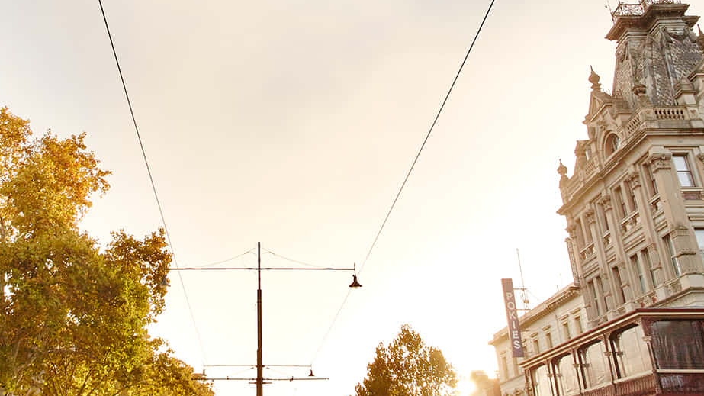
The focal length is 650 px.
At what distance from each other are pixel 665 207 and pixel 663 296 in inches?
162

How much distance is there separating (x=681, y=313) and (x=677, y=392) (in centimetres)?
304

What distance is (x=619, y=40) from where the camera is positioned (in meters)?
43.4

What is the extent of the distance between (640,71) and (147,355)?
31.2 m

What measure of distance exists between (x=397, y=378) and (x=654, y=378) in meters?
32.5

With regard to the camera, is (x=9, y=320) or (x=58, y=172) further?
(x=58, y=172)

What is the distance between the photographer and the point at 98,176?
28678mm

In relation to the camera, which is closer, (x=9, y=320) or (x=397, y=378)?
(x=9, y=320)

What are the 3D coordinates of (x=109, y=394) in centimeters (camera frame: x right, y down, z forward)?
(-1256, 1011, 3172)

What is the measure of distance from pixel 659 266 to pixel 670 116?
777 centimetres

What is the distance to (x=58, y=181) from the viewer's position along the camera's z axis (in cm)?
2633

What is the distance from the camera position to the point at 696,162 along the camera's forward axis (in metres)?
35.1

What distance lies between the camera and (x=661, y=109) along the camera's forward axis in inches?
1422

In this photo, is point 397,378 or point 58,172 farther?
point 397,378

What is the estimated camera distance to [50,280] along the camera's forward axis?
22.6 metres

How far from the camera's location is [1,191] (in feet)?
80.4

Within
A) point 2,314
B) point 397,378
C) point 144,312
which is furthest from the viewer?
point 397,378

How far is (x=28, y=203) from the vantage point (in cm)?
2422

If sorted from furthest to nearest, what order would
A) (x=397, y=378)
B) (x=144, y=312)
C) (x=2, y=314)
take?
(x=397, y=378), (x=144, y=312), (x=2, y=314)

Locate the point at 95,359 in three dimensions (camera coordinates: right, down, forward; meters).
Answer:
(-10.57, 6.63, 25.16)

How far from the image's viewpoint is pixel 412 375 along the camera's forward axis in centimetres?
5784

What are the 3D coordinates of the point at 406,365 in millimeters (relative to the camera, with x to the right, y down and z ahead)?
(3981, 14287, 58173)

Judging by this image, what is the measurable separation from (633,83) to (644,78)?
62 centimetres
